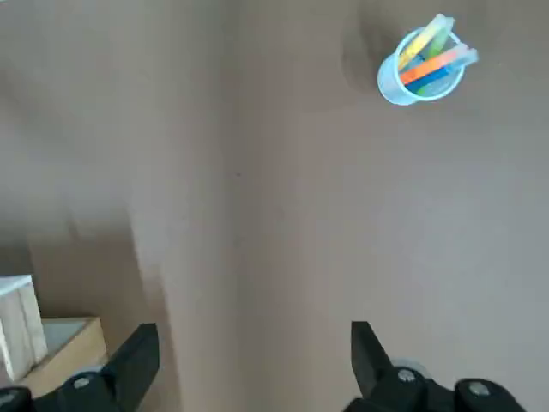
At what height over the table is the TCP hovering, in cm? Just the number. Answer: 42.0
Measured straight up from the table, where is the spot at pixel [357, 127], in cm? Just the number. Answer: 0.0
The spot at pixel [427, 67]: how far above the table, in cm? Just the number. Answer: 8.0
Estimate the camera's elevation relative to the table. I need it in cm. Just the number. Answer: 56.1
